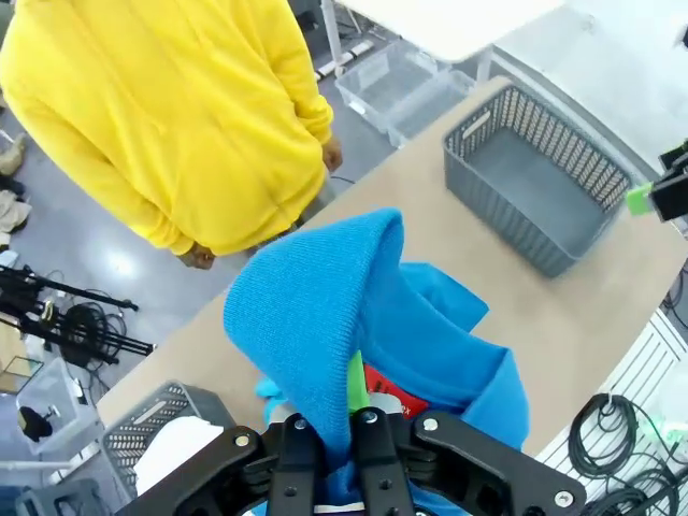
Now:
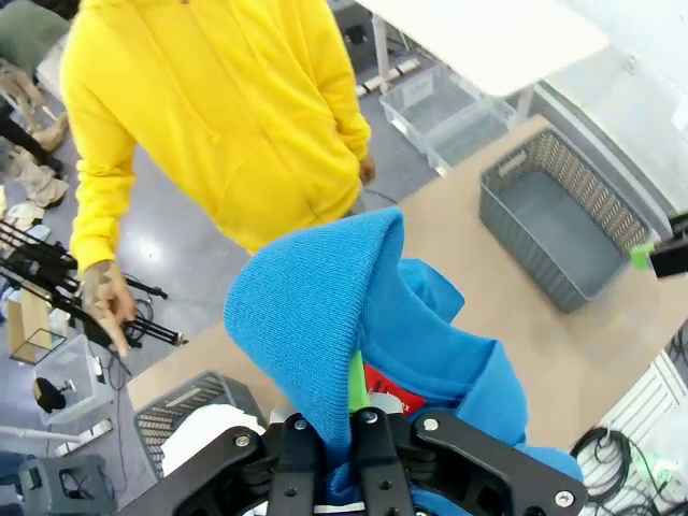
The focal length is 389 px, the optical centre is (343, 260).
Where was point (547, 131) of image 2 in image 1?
[511, 87]
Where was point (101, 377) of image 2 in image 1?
[83, 399]
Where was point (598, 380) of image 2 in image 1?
[594, 345]
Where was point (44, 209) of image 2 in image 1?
[9, 233]
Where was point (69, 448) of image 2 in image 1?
[61, 475]
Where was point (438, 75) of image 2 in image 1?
[392, 54]
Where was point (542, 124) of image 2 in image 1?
[504, 82]
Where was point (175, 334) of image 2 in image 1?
[150, 346]
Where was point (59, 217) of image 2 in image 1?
[25, 240]
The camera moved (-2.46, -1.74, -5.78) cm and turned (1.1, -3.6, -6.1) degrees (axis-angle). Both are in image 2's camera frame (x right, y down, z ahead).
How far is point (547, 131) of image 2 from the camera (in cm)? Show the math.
Match in image 1: (511, 87)
Lens distortion: too large to triangulate
Depth by eye: about 68.5 cm
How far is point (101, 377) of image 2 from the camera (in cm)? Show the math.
Match in image 1: (83, 399)
Lens distortion: too large to triangulate
Depth by eye: about 170.8 cm
